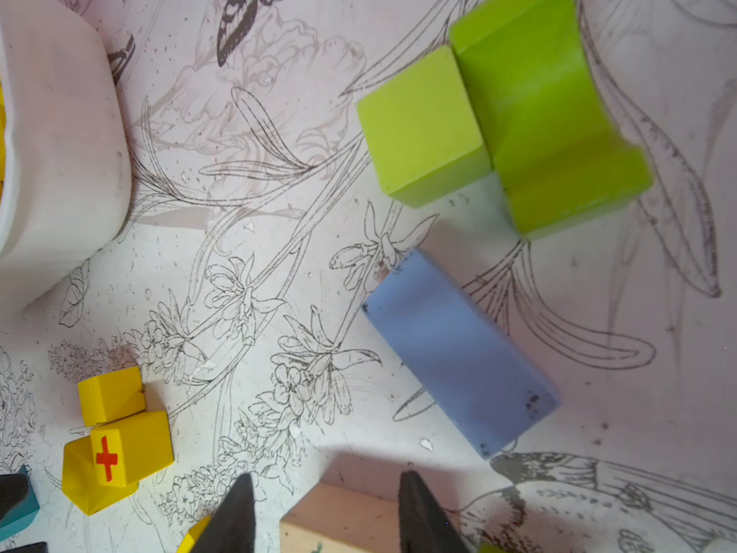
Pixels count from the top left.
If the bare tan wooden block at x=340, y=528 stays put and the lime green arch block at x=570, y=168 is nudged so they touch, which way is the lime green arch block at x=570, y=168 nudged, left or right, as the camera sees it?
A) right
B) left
B
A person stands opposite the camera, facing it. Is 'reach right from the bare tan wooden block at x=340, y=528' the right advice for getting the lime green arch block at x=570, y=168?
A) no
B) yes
A
